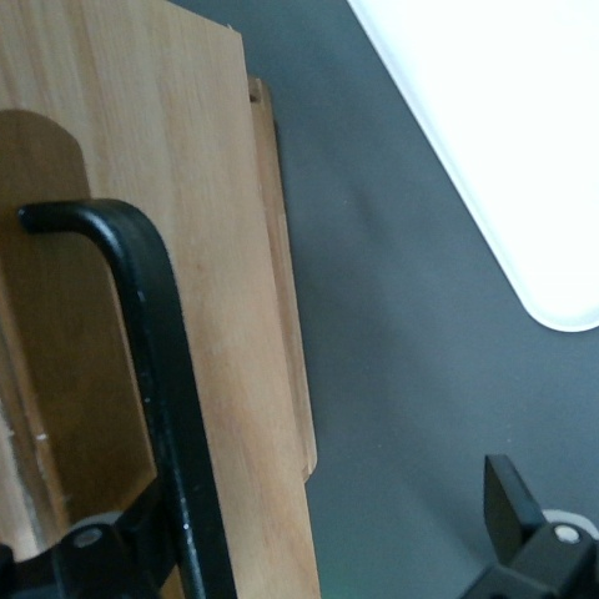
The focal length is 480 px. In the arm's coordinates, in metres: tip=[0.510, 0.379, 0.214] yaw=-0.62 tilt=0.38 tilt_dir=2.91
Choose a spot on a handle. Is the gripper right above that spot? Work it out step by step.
Handle: at (151, 313)
Going straight down, the gripper lands at: (463, 290)
Error right in the image: about -0.024 m
Error up in the image: about 0.061 m, ignoring height (the point only appears below the landing spot because of the viewpoint)
Image right, in the arm's axes = (cos(yaw), sin(yaw)) = (cos(-0.62), sin(-0.62)) = (0.814, -0.581)
Image up, in the arm's axes = (-sin(yaw), cos(yaw)) = (0.581, 0.814)
Move = error right * image right + error up * image up = -0.024 * (0.814, -0.581) + 0.061 * (0.581, 0.814) = (0.016, 0.064) m
Goal = tip + move = (0.510, 0.379) + (0.016, 0.064) = (0.526, 0.443) m
Distance to move = sqrt(0.016^2 + 0.064^2) = 0.066 m
Lined up (within 0.02 m)? 0.066 >= 0.02, so no
